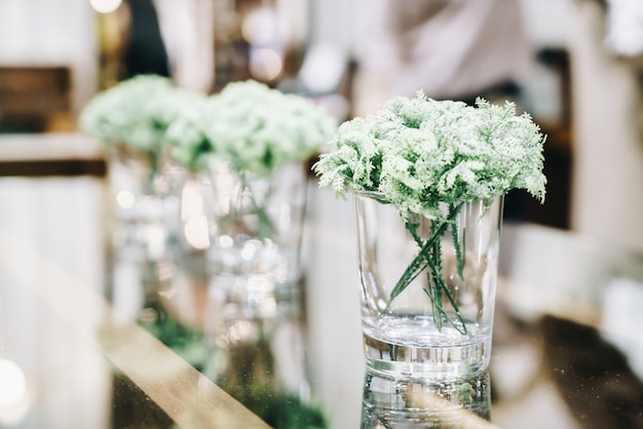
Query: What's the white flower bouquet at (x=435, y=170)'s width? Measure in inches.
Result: 5.1 inches
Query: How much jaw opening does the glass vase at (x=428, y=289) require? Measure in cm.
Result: 8.1 centimetres
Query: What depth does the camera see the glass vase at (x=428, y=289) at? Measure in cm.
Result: 79.4 centimetres
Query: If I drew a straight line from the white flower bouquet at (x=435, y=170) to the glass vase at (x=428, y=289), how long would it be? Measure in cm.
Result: 8.6 centimetres
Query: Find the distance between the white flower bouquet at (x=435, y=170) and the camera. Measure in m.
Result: 0.744 metres
